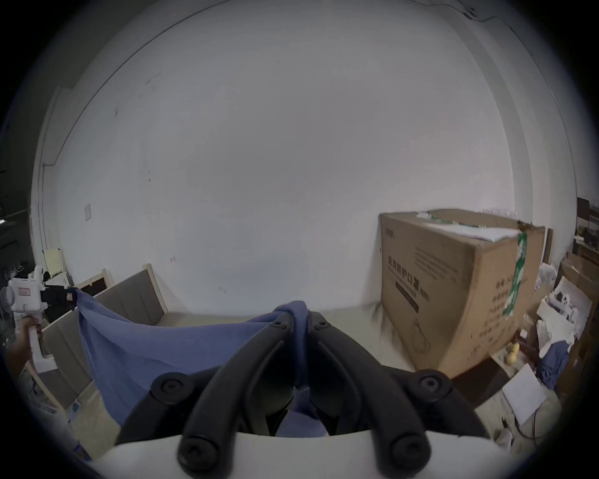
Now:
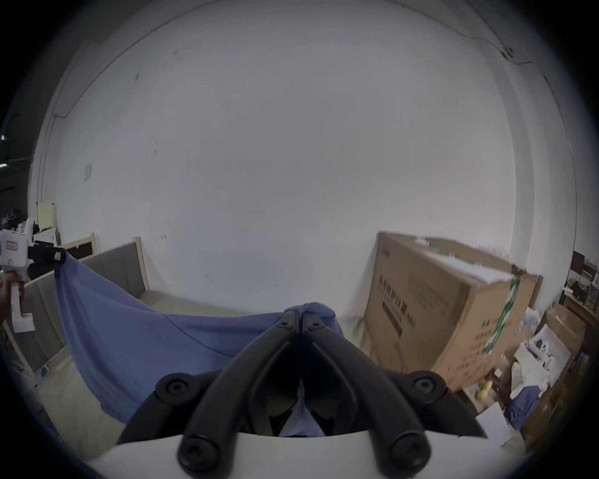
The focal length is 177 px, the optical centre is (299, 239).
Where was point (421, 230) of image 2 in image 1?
[422, 205]
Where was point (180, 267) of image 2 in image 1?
[193, 285]
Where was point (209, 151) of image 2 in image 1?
[199, 168]
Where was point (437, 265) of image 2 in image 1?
[439, 234]
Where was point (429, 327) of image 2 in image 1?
[443, 298]
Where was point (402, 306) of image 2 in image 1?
[414, 282]
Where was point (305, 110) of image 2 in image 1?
[283, 110]
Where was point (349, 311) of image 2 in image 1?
[365, 297]
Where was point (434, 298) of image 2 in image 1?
[442, 268]
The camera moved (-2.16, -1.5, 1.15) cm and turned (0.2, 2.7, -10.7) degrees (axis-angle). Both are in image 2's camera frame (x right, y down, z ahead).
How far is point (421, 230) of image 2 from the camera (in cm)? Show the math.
In image 1: (422, 205)
Lens distortion: too large to triangulate
Estimated depth ≈ 83.1 cm
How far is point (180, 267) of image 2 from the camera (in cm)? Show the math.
In image 1: (193, 285)
Lens distortion: too large to triangulate
Estimated depth ≈ 95.0 cm
